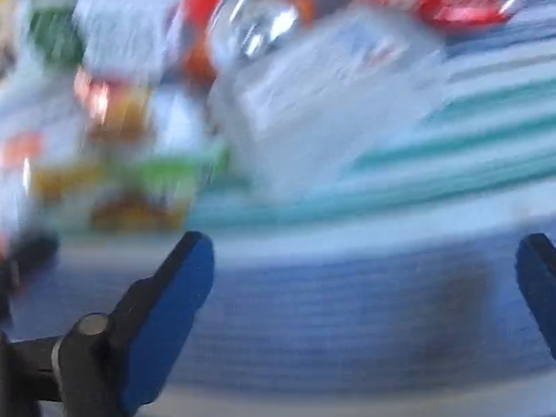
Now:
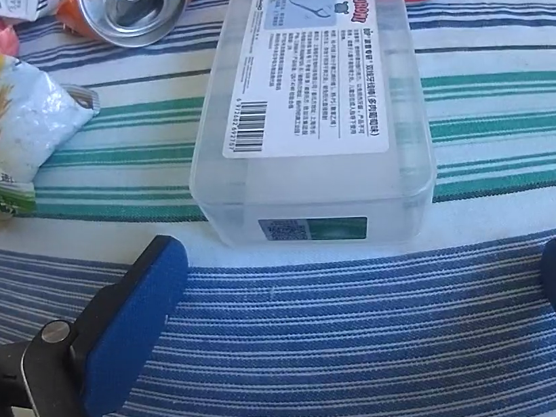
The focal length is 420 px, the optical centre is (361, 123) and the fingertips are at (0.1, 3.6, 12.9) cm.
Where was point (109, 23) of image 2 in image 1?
[236, 71]
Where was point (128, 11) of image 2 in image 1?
[251, 60]
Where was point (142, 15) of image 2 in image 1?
[261, 62]
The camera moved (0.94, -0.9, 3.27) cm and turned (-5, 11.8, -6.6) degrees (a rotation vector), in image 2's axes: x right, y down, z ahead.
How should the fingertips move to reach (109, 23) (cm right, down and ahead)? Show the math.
Match in image 1: (236, 71)
Lens distortion: too large to triangulate
Depth by eye ~ 14.7 cm
Right of the camera ~ -10.4 cm
Down from the camera ~ -4.1 cm
Offset = (right, down, depth) - fingertips = (-10.4, -4.1, 14.7) - (0.1, 3.6, 12.9) = (-10.5, -7.7, 1.8) cm
If I closed now, would that point be between the fingertips? no
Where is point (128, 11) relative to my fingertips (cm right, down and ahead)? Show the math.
Match in image 1: (251, 60)
Lens distortion: too large to triangulate
Depth by eye ~ 15.0 cm
Right of the camera ~ -9.6 cm
Down from the camera ~ -4.6 cm
Offset = (right, down, depth) - fingertips = (-9.6, -4.6, 15.0) - (0.1, 3.6, 12.9) = (-9.7, -8.2, 2.1) cm
If I closed now, would that point be between the fingertips? no
